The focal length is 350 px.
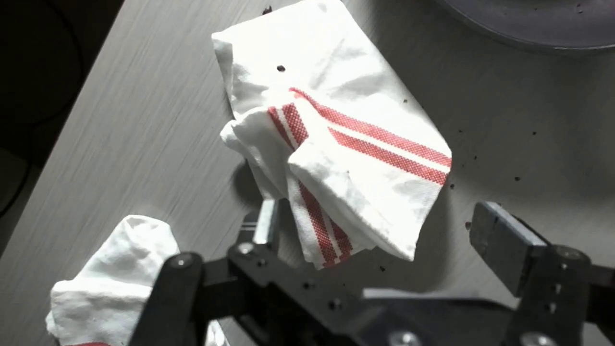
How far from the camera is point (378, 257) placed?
0.34m

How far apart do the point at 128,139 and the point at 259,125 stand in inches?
5.05

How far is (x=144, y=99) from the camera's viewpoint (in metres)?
0.29

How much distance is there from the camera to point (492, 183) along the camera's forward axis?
0.32m

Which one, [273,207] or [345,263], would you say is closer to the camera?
[273,207]

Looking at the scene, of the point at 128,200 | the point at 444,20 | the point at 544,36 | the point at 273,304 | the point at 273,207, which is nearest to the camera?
the point at 273,304

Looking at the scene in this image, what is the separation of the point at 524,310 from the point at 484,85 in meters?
0.26

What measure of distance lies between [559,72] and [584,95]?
1.21 inches

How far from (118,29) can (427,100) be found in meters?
0.26

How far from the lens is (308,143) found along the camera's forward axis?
0.697ft

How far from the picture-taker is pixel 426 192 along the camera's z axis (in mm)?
270

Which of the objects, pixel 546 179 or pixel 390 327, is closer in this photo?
pixel 390 327

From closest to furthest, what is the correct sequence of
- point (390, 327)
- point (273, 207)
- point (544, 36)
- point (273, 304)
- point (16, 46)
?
point (390, 327) → point (273, 304) → point (273, 207) → point (544, 36) → point (16, 46)

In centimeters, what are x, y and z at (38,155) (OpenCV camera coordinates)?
(-86.0, -6.0, 112.4)

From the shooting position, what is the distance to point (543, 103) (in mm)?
300

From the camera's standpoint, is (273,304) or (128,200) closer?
(273,304)

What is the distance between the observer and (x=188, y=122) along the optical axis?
0.30m

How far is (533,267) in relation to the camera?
115 millimetres

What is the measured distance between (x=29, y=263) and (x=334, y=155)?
0.32 m

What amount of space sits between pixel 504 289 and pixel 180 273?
348 millimetres

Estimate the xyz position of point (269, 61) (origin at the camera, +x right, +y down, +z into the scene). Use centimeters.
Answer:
(-3.1, -9.0, 28.0)

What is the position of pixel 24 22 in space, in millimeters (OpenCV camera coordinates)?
(-817, -438, 1016)

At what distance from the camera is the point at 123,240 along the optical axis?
30.4 cm
